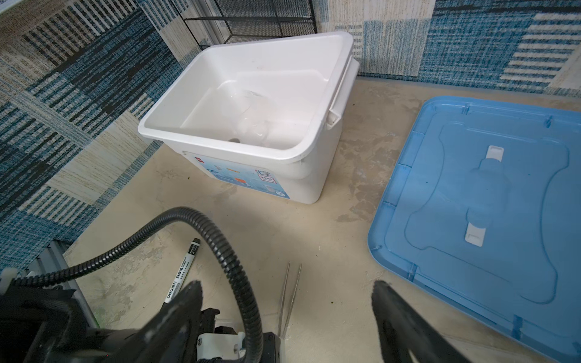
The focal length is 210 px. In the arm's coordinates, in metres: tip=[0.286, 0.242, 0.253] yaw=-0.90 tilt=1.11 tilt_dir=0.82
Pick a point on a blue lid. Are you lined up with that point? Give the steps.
Blue lid: at (475, 231)
Where the gripper would land, going straight down: (334, 321)
Offset right in the image ≈ 0.204 m
Offset up in the image ≈ 0.093 m
Image right, in the arm's axes = (cos(yaw), sin(yaw)) = (cos(-0.90), sin(-0.90)) = (0.622, -0.783)
Image up, in the arm's axes = (-sin(yaw), cos(yaw)) = (0.783, 0.622)
Move = offset right × image right + offset up × image up = 0.204 × (0.622, -0.783) + 0.093 × (0.783, 0.622) = (0.200, -0.102) m
New position = tip + move = (0.286, 0.242) + (0.200, -0.102) = (0.486, 0.140) m
Length of the move = √(0.200² + (-0.102)²) = 0.225 m
Lined up (within 0.02 m)? 0.225 ≥ 0.02, so no
